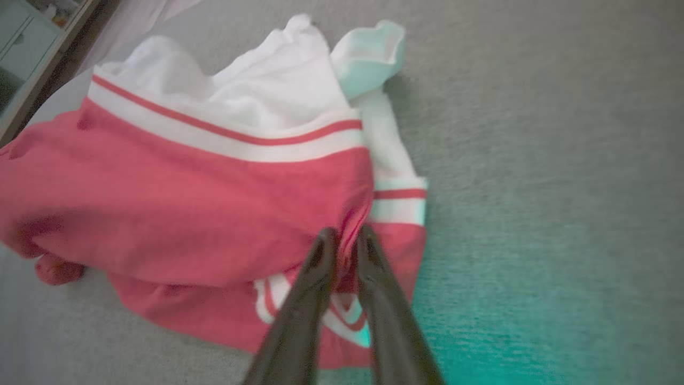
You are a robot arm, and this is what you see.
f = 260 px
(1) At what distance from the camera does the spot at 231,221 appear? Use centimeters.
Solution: 10.6
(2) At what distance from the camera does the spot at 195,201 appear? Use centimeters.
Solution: 11.0
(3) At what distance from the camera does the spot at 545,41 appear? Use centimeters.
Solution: 10.8
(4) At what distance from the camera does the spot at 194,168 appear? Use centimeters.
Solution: 12.2
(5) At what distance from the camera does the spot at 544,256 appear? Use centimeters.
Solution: 8.6
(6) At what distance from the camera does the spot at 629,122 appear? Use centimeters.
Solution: 8.8
